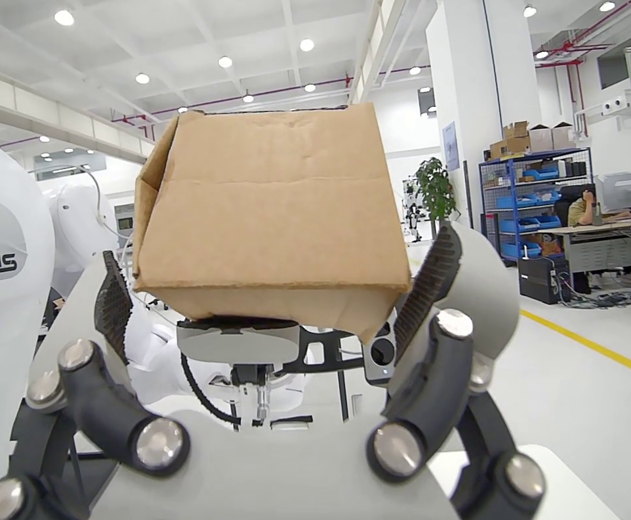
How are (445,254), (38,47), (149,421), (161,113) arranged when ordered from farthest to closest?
(161,113) > (38,47) > (445,254) > (149,421)

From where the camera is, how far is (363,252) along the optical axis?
9.0 centimetres

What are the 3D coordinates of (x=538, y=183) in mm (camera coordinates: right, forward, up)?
(2859, 4178, 967)

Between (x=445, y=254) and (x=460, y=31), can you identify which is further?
(x=460, y=31)

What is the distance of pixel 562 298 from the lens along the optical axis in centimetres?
341.7

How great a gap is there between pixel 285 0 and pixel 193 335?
19.518 ft

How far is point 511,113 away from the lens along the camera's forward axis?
13.310 ft

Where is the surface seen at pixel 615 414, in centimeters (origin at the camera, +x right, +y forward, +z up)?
(157.6, 173.3, -81.2)

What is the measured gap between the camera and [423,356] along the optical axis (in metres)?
0.079

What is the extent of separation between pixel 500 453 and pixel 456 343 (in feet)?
0.079

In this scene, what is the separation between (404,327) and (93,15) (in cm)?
575.1

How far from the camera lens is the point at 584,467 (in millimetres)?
1447

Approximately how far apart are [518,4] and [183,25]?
4703 mm

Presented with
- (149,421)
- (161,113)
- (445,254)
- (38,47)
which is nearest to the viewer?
(149,421)

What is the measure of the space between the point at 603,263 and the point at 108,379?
4608 millimetres

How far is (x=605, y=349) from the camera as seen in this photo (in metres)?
2.401

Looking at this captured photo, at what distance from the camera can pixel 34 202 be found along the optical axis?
256 millimetres

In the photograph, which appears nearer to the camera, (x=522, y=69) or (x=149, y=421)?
(x=149, y=421)

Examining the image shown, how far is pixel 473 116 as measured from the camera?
410.9 centimetres

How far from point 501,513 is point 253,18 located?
6.196m

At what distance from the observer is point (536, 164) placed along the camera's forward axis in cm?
419.4

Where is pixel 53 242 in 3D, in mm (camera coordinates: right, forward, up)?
(-256, 280, 15)
